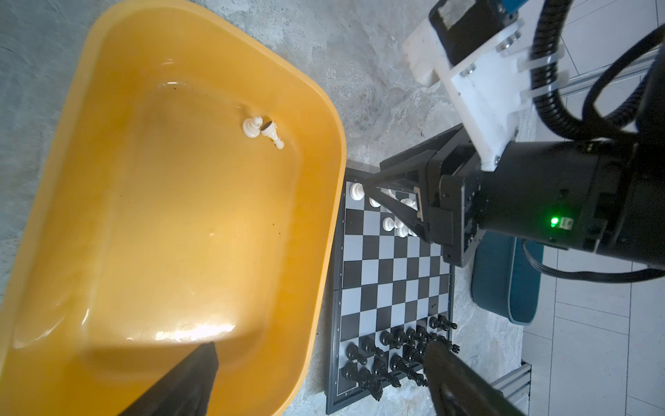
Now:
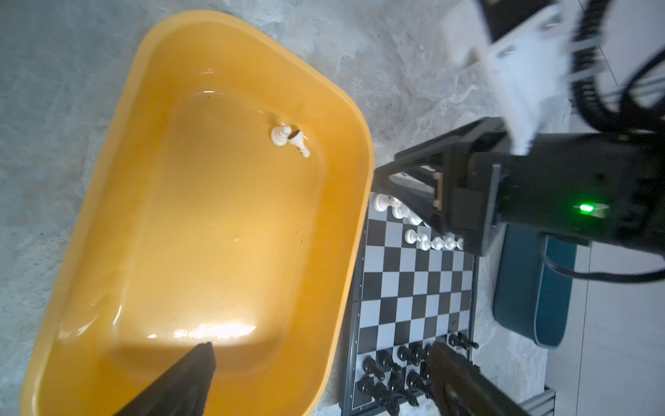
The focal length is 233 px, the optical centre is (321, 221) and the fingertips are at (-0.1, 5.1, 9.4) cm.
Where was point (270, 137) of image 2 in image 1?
[242, 129]
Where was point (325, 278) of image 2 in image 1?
[303, 269]
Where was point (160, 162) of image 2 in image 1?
[125, 157]
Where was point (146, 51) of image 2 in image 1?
[96, 38]
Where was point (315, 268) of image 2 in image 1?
[293, 259]
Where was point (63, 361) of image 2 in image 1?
[22, 367]
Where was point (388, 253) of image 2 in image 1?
[367, 241]
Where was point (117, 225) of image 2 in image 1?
[79, 223]
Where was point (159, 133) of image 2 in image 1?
[121, 126]
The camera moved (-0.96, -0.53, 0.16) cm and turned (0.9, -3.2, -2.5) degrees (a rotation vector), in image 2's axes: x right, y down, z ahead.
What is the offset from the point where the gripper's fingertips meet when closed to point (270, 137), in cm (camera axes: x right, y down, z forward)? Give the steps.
In image 1: (242, 129)
Lens distortion: small
Without the rotation = (242, 129) rotated by (-0.9, 3.2, 2.5) degrees = (261, 132)
Shift in x = 261 - 270 = -9 px, too small to triangulate
Estimated depth: about 21.5 cm
Right of the camera: about -4.7 cm
Down from the camera: about -7.2 cm
From the fingertips = (right, down, depth) - fingertips = (-4.7, -7.2, 21.5) - (-0.1, 5.1, 9.4) = (-4.6, -12.3, 12.1) cm
Between the fingers? no
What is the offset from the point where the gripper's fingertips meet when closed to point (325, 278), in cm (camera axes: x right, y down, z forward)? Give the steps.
In image 1: (303, 269)
Lens distortion: small
Without the rotation = (303, 269) rotated by (-0.9, 3.2, 2.5) degrees = (314, 272)
Shift in x = 314 - 325 = -11 px
Pixels from centre = 314 - 321 = -7 px
Depth = (focal length * move right - pixels from centre * move ahead) / shift = (233 * (-0.96) - (-7) * 0.16) / (-11) = (-223.68 - (-1.12)) / (-11) = -222.56 / (-11) = 20.2 cm
Right of the camera: about 0.4 cm
Down from the camera: about 4.7 cm
From the fingertips = (right, down, depth) - fingertips = (0.4, 4.7, 20.2) - (-0.1, 5.1, 9.4) = (0.5, -0.4, 10.8) cm
Between the fingers? no
